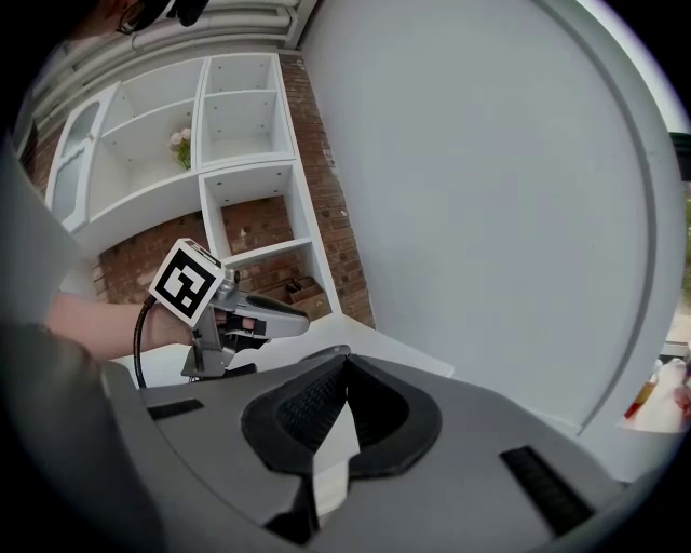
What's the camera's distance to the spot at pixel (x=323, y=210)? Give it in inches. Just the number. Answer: 31.4
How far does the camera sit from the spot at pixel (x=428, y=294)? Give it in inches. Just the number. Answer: 22.6
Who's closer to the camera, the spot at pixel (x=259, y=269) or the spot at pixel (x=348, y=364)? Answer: spot at pixel (x=348, y=364)
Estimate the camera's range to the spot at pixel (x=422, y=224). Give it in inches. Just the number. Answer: 19.9
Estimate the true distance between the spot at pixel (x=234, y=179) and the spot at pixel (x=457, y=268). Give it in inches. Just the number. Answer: 28.2
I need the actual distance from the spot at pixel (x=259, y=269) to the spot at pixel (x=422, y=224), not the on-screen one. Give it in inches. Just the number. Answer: 26.3
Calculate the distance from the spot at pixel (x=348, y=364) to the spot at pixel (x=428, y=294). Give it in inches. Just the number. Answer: 22.2
